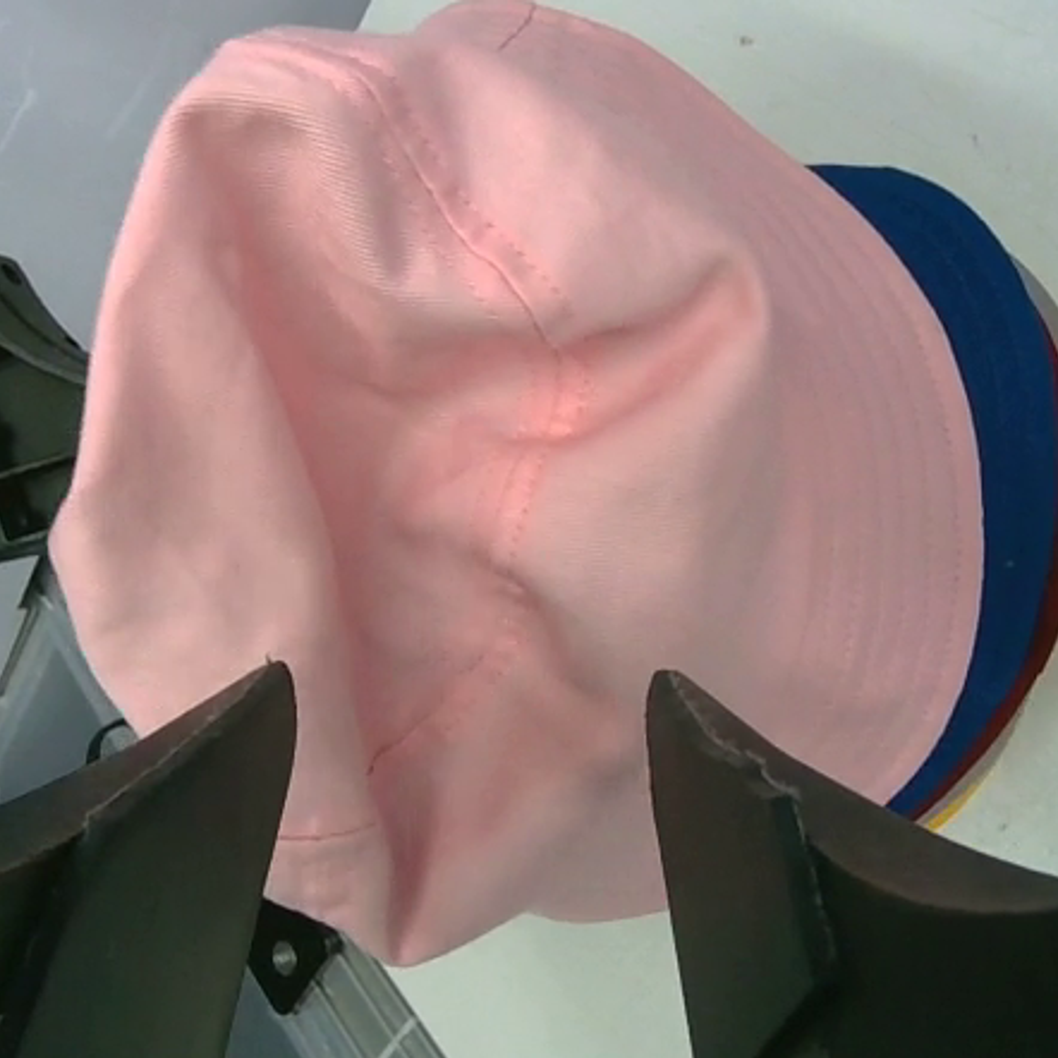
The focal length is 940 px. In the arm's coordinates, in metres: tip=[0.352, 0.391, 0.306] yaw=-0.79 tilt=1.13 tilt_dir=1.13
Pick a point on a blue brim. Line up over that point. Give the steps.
Blue brim: pixel (951, 252)
Spot straight below the gripper: (608, 697)
Error right in the image ≈ 0.054 m
Error up in the image ≈ 0.110 m
Image right, in the arm's axes = (cos(yaw), sin(yaw)) = (cos(-0.79), sin(-0.79)) = (0.704, -0.710)
Image up, in the arm's axes = (-sin(yaw), cos(yaw)) = (0.710, 0.704)
Move = error right × image right + error up × image up = 0.054 × (0.704, -0.710) + 0.110 × (0.710, 0.704) = (0.116, 0.039) m
Goal = tip + move = (0.352, 0.391) + (0.116, 0.039) = (0.468, 0.430) m
Distance to move = √(0.116² + 0.039²) = 0.122 m
Lined up already (within 0.02 m)? 0.122 ≥ 0.02, so no
